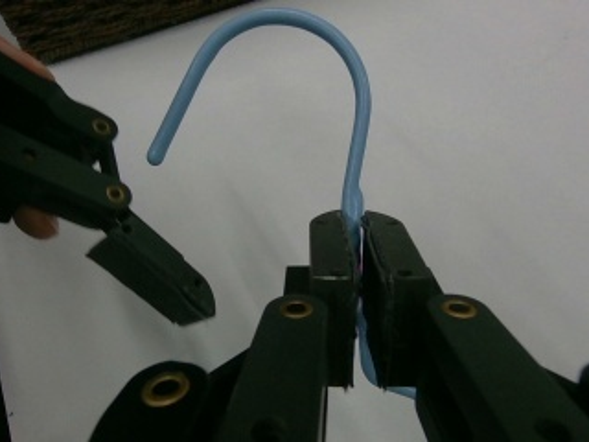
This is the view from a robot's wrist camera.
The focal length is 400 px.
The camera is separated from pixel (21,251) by 21.4 centimeters.
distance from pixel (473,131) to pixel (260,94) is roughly 13.8 centimeters
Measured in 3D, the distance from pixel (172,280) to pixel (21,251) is 13.4 centimeters.
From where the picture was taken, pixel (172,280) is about 12.8 centimeters away.
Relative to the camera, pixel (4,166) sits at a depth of 10.7 centimeters.
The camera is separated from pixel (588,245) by 19.2 centimeters.
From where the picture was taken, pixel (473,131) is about 23.8 centimeters away.
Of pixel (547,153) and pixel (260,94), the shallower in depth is pixel (547,153).
